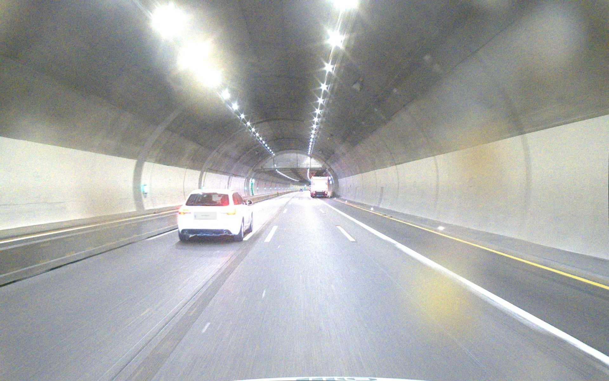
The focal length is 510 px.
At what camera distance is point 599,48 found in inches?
410

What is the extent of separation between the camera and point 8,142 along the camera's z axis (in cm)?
1729

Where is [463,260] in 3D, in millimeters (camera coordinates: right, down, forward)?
(3339, 1518, 11113)

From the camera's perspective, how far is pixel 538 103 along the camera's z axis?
1376 cm

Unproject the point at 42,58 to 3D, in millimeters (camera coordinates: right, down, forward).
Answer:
(-8508, -3915, 16343)

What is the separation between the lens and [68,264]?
9.80 meters

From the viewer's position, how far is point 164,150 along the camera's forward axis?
35.3 metres

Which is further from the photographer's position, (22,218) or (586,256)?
(22,218)

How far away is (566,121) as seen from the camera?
12.7 metres

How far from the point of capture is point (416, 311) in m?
6.53

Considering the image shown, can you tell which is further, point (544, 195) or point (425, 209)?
point (425, 209)

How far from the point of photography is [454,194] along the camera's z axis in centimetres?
2245

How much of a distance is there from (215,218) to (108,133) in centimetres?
1441

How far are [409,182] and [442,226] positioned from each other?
11426 mm

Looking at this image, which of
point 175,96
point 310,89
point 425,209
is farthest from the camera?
point 310,89

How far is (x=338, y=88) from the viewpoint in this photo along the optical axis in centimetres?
3134

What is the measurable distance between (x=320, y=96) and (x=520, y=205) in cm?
2209

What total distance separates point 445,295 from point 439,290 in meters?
0.28

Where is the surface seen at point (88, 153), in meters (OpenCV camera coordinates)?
(-10.26, -1.51, 23.72)

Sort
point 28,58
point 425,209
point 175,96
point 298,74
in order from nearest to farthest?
point 28,58
point 425,209
point 175,96
point 298,74

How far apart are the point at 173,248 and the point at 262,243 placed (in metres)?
2.46

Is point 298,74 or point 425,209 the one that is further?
point 298,74

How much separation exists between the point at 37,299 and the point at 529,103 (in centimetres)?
1279
